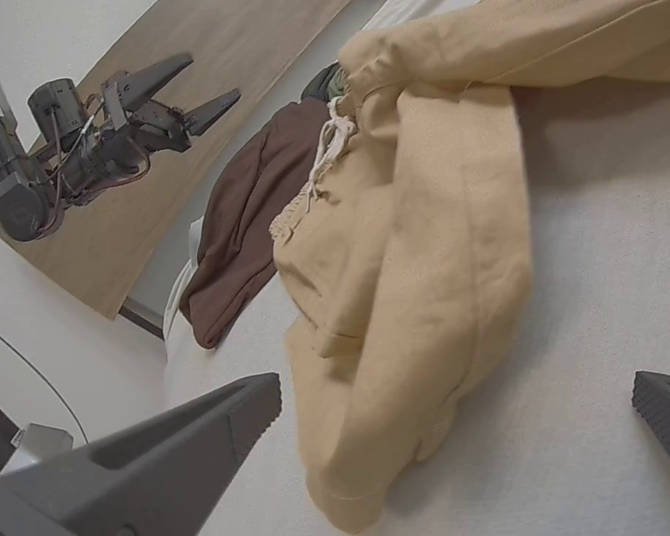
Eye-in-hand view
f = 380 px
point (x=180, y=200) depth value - 36 in.
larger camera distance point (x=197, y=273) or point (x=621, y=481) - Point (x=197, y=273).
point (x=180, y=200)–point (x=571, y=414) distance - 38 in.
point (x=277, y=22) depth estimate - 37 in.
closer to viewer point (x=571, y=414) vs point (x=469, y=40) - Point (x=571, y=414).
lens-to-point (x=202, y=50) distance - 35 in.
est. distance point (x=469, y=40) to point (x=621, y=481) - 6 in.
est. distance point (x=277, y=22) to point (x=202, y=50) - 9 in.
